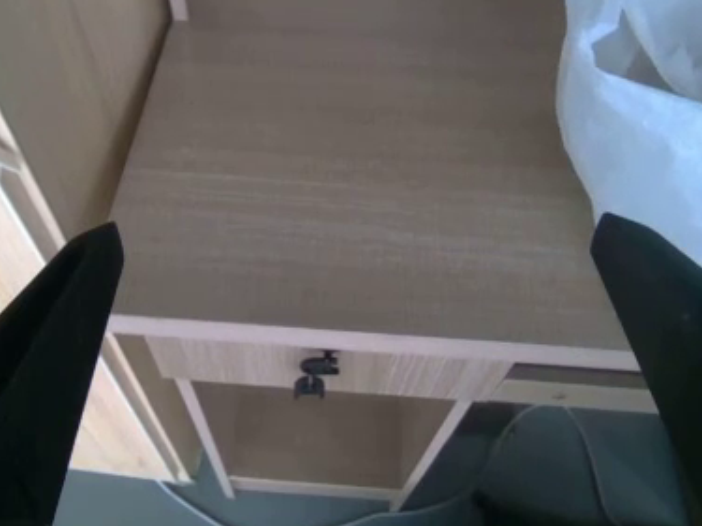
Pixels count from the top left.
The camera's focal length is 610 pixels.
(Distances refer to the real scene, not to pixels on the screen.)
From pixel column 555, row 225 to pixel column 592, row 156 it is 5 in.
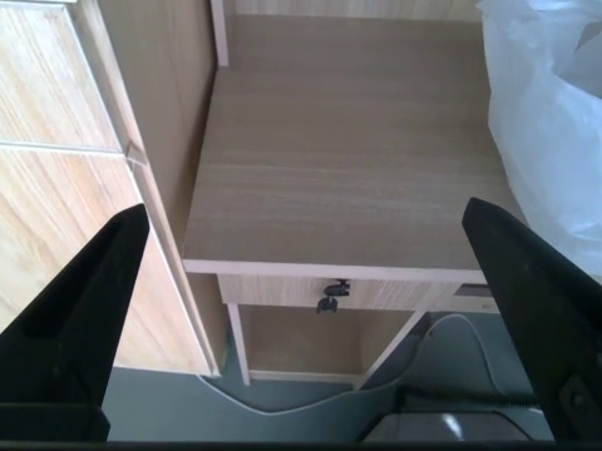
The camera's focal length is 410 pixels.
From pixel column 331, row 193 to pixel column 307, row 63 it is 10 in.
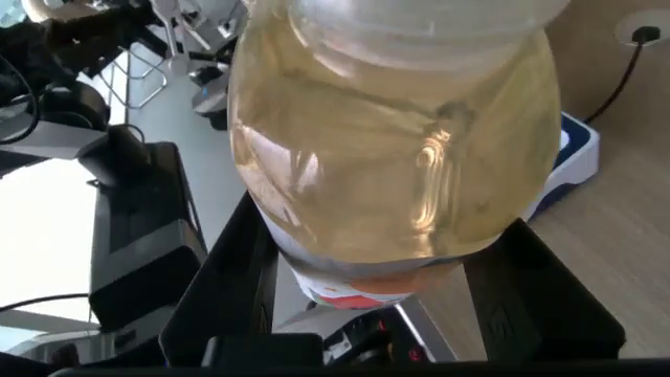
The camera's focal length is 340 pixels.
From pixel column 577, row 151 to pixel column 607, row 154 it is 3 in.
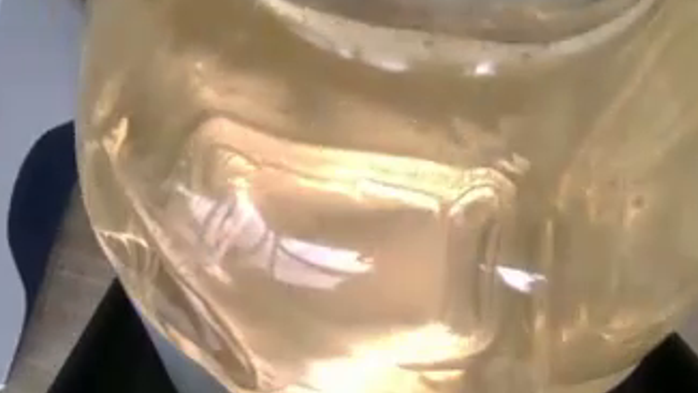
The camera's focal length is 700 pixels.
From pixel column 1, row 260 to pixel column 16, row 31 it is 2 in.
